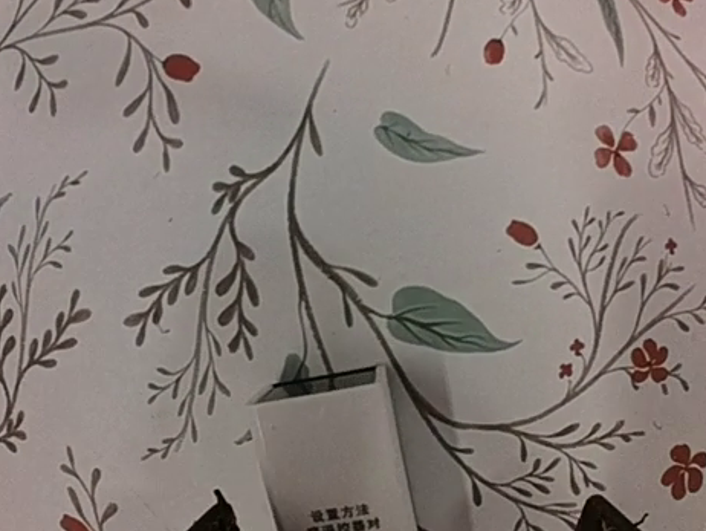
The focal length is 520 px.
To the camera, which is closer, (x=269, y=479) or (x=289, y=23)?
(x=269, y=479)

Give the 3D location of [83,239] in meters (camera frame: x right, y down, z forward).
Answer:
(-0.073, -0.007, 0.128)

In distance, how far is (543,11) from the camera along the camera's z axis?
12.8 cm

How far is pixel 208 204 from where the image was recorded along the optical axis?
0.417 feet

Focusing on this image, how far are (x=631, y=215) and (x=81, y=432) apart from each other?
15.9cm

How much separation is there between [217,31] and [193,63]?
11 mm

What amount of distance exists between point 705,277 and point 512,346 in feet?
0.20

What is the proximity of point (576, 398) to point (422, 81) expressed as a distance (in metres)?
0.09

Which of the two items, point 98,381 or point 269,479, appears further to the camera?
point 98,381

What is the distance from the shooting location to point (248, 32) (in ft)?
0.43

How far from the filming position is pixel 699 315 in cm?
12.1

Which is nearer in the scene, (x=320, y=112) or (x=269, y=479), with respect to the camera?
(x=269, y=479)

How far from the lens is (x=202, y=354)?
0.410ft

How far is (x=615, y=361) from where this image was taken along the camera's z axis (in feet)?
0.40

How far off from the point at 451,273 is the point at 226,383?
0.06 metres

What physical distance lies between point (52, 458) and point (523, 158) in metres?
0.15

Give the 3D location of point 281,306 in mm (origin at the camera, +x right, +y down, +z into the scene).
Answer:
(-17, 10, 125)

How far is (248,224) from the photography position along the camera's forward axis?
0.13m

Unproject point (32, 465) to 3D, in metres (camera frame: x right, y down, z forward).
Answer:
(-0.094, 0.057, 0.125)

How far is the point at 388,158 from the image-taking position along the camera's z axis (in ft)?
0.41

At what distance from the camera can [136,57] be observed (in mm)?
131
